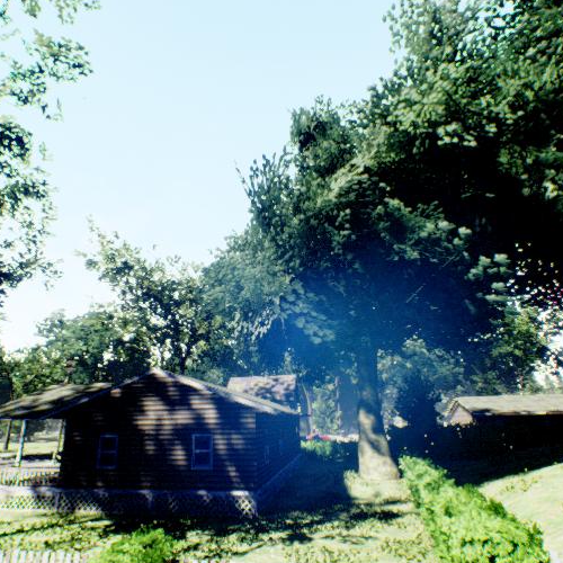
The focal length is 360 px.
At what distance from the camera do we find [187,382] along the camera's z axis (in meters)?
17.3

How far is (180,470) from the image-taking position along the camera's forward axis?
643 inches

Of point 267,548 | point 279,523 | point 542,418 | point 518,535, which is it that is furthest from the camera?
point 542,418

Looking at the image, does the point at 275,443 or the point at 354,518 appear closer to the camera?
the point at 354,518

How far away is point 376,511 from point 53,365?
7295cm

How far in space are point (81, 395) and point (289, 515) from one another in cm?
1419

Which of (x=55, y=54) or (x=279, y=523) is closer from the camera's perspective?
(x=55, y=54)

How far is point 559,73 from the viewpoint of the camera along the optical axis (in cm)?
2031

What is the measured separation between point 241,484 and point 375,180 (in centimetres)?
1525

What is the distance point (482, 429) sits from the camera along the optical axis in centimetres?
3681

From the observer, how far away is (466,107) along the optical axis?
51.9ft

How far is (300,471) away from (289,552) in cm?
1960

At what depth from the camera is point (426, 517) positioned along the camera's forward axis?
13.1 m

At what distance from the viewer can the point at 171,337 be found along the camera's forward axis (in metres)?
39.4

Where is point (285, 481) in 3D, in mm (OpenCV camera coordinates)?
(236, 13808, 24052)

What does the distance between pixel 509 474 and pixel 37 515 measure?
80.0 ft

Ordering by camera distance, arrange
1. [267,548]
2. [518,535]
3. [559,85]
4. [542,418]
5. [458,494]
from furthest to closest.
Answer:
[542,418], [559,85], [267,548], [458,494], [518,535]

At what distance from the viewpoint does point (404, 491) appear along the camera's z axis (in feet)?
63.9

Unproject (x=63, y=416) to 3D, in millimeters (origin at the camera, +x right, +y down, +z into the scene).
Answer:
(-11580, 7163, 18103)

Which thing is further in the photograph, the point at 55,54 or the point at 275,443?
the point at 275,443

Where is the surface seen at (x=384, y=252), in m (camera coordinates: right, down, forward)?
(4.73, -1.27, 17.10)

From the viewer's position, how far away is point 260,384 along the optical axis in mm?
58750

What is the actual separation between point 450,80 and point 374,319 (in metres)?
11.3
